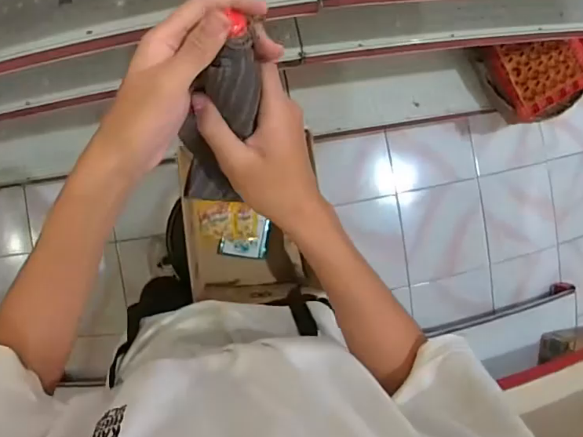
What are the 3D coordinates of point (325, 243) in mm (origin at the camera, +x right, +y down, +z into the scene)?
(27, 20, 378)

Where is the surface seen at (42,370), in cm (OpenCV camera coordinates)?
(-20.7, 13.7, 36.1)

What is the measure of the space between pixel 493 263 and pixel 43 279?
1.501 m

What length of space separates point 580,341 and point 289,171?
5.228 ft

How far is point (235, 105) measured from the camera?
0.321 meters

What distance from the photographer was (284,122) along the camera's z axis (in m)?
0.343

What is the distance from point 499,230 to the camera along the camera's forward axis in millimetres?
1546

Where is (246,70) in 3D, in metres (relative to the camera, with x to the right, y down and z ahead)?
(-0.029, -0.098, 0.311)

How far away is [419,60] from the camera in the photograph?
129.3cm

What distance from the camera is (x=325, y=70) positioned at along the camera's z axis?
122.2 cm

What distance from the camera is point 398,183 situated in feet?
4.893

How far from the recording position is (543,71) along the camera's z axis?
120.0 cm

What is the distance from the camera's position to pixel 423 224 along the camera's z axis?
153.0 centimetres

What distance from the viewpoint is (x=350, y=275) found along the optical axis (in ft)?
1.282
